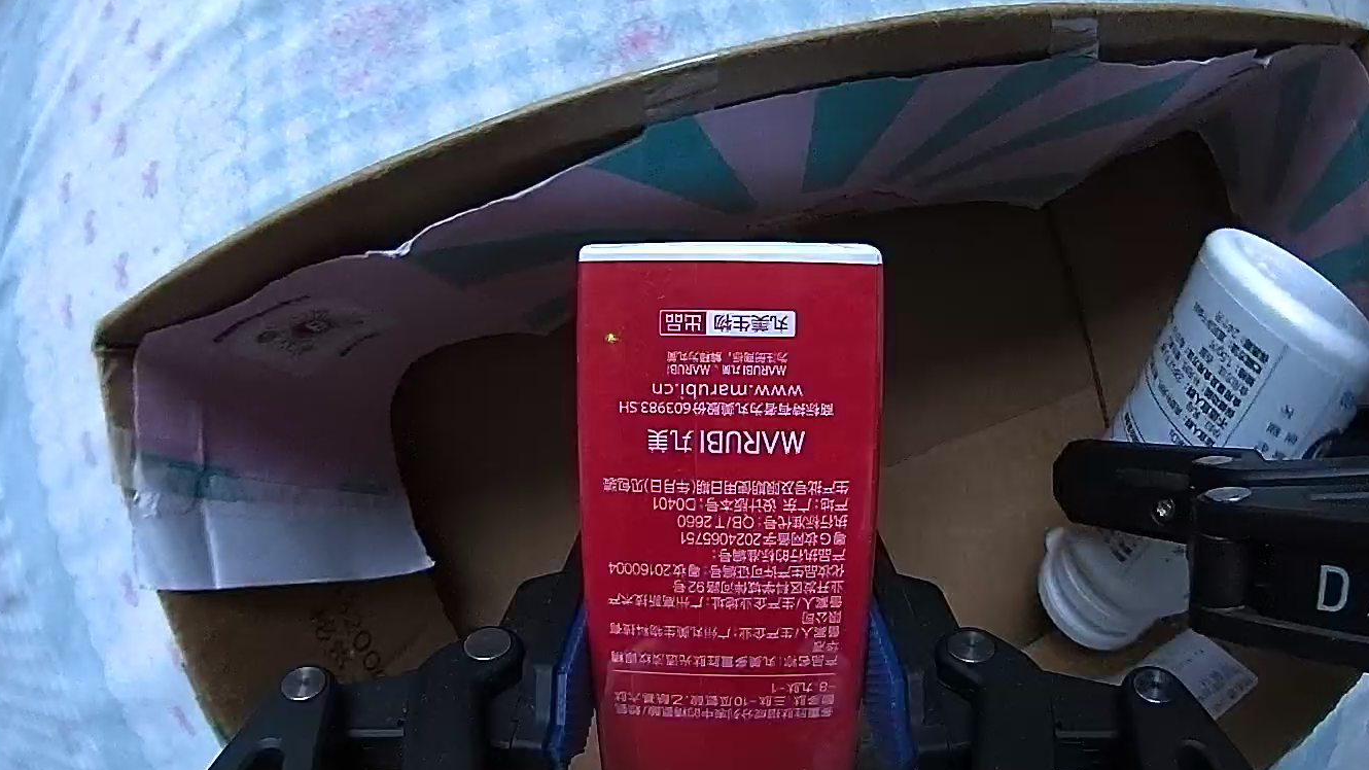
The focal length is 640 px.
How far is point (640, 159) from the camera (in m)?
0.091
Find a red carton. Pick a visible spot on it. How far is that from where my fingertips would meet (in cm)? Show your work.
Where the fingertips would meet: at (731, 531), depth ≈ 13.1 cm
Red carton: at (728, 365), depth ≈ 7.9 cm
Ahead = object depth − fingertip depth = 7.9 − 13.1 = -5.2 cm
Right of the fingertips ≈ 0.0 cm
Down from the fingertips ≈ -3.5 cm
Total distance = √(ahead² + right² + down²) = √((-5.2)² + 0.0² + (-3.5)²) = 6.3 cm
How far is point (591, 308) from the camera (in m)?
0.078
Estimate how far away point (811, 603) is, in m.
0.080
